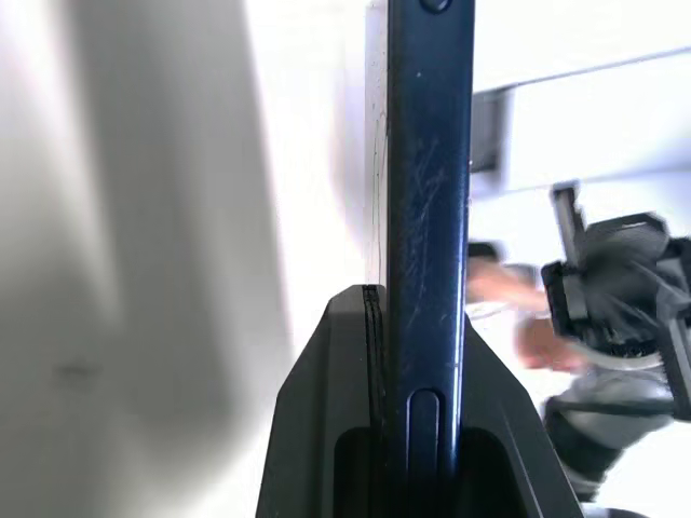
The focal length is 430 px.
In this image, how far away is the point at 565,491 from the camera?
0.180ft

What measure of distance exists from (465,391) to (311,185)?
0.625ft

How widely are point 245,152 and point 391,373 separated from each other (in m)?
0.14

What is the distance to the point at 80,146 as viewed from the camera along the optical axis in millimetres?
102

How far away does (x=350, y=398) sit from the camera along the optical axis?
0.208 feet

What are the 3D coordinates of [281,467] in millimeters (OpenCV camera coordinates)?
(-9, 28, 56)

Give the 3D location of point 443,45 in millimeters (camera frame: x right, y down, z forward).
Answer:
(12, -28, 55)

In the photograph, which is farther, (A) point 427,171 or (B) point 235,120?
(B) point 235,120

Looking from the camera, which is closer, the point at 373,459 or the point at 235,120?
the point at 373,459

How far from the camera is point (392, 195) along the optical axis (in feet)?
0.19

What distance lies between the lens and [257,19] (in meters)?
0.20

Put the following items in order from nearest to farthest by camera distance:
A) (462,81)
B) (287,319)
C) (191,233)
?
(462,81) < (191,233) < (287,319)

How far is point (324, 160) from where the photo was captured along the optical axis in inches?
10.45

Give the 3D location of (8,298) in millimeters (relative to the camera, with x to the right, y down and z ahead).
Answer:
(-67, 7, 83)

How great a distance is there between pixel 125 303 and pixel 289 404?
68 millimetres

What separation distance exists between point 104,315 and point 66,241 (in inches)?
0.79

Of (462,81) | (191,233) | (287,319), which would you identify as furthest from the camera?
(287,319)

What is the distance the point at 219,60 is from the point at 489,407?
0.16 m

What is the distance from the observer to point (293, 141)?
22.4 centimetres

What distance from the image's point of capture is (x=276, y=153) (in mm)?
205

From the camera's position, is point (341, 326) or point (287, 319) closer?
point (341, 326)

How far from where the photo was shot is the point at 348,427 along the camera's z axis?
6.0 cm

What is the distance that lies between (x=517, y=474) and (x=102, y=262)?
0.328ft
